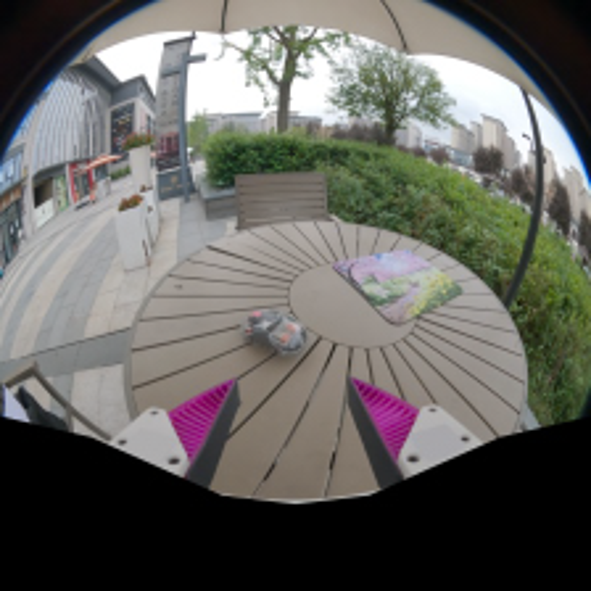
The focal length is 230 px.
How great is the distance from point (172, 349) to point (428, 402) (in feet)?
1.23

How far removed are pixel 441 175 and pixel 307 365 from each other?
3315 millimetres

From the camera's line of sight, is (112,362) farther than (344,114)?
No

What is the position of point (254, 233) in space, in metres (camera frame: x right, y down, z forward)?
(-0.122, -0.182, 0.663)

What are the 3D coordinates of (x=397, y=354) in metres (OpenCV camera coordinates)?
(0.153, 0.091, 0.317)

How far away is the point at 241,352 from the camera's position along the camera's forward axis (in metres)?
0.32

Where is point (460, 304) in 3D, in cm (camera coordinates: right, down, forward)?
(36.1, 2.2, 41.1)

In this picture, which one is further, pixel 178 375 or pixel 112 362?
pixel 112 362

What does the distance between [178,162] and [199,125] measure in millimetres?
1016

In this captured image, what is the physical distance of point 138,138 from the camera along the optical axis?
10.852 feet

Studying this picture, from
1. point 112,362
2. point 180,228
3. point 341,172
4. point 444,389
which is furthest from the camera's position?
point 180,228

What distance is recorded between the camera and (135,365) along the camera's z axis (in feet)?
0.89

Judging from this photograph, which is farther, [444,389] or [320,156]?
[320,156]

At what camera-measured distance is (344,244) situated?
24.44 inches

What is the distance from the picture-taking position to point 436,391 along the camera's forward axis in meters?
0.26

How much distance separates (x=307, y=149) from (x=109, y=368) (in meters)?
3.87

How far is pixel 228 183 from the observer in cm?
319.4

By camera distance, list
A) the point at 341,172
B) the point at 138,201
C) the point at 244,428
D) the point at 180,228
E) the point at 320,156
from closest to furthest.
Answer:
the point at 244,428 < the point at 138,201 < the point at 341,172 < the point at 180,228 < the point at 320,156

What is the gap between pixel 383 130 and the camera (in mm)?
4657

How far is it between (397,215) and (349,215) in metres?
0.60

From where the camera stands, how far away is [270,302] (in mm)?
413

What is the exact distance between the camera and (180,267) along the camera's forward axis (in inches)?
19.79

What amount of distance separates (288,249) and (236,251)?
0.440 feet
